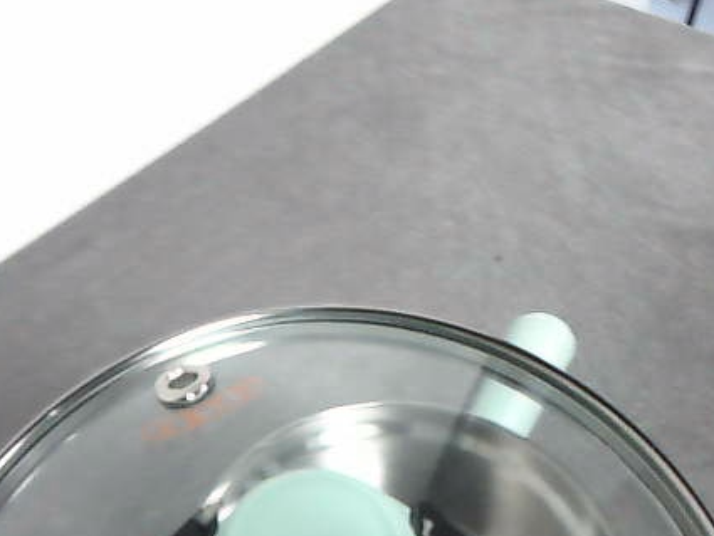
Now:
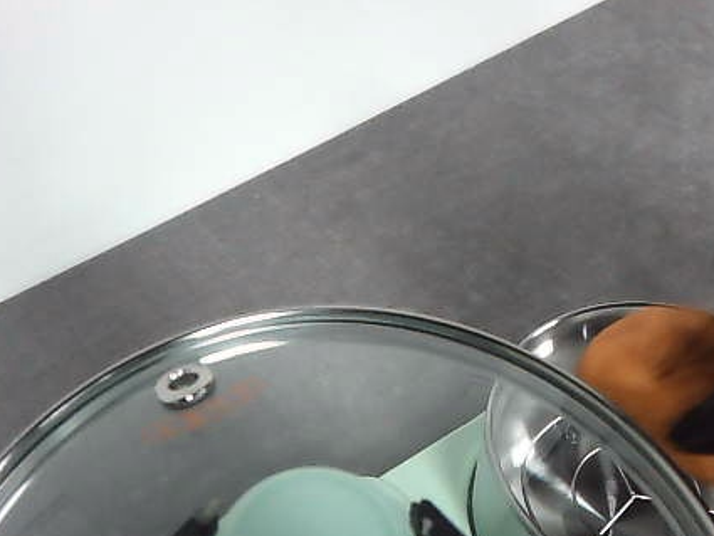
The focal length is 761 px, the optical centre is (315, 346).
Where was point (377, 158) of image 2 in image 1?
[109, 243]
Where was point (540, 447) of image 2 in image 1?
out of view
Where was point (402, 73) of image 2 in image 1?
[124, 142]
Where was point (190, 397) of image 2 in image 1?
moved
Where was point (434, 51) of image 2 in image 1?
[157, 113]
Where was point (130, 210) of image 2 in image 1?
out of view
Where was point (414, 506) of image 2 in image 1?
on the gripper
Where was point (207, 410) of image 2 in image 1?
moved
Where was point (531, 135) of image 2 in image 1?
[278, 190]
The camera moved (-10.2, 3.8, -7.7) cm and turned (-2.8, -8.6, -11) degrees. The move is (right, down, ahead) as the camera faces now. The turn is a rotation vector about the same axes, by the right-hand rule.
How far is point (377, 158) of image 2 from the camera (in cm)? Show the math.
In image 1: (109, 243)
Lens distortion: small
With the camera's turn undone = (109, 243) rotated by (2.8, 8.6, 11) degrees = (252, 182)
Disparity in x = 252 - 377 = -125 px
Pixels from centre = 252 - 315 = -63 px
Depth = (focal length · move right - pixels from centre · move ahead) / disparity = (761 · (-10.2) - (-63) · (-7.7)) / (-125) = (-7762.2 - 485.1) / (-125) = -8247.3 / (-125) = 66.0 cm
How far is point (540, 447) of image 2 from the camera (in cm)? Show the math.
In image 1: out of view, so can't triangulate
Estimated depth ≈ 36.9 cm
